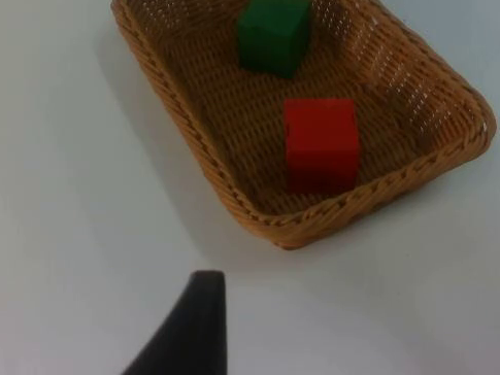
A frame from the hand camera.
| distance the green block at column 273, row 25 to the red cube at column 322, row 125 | 11.2 centimeters |
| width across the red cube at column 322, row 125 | 4.8 centimeters |
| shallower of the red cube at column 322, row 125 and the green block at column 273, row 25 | the red cube |
